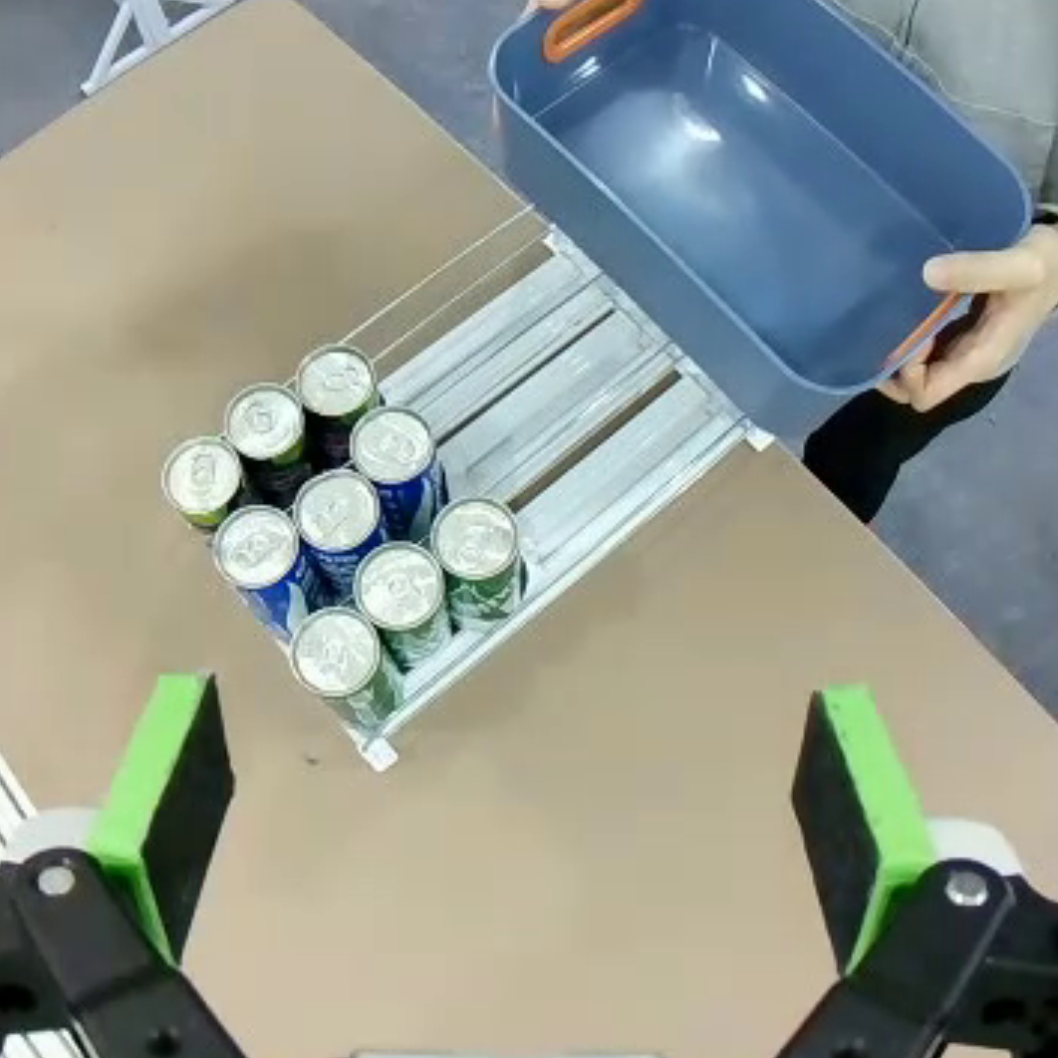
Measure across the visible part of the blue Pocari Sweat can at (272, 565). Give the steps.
Physical size ≈ 4.8 cm
Opposite edges: (239, 594), (300, 541)
Size in the image = sqrt((300 - 239)^2 + (594 - 541)^2) = 81 px
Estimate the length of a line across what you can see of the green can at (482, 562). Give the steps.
Physical size ≈ 4.5 cm
Opposite edges: (445, 573), (519, 552)
Size in the image = sqrt((519 - 445)^2 + (573 - 552)^2) = 77 px
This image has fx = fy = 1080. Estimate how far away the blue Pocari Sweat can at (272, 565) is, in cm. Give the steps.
Depth = focal length * physical size / size in the image = 1080 * 4.8 / 81 = 64.0 cm
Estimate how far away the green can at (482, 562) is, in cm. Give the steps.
Depth = focal length * physical size / size in the image = 1080 * 4.5 / 77 = 63.1 cm
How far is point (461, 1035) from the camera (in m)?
0.622
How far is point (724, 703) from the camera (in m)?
0.710
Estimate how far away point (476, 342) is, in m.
0.828
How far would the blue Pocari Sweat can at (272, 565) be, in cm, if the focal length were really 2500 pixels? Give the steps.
Depth = focal length * physical size / size in the image = 2500 * 4.8 / 81 = 148.1 cm
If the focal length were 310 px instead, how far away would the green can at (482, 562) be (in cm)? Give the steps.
Depth = focal length * physical size / size in the image = 310 * 4.5 / 77 = 18.1 cm
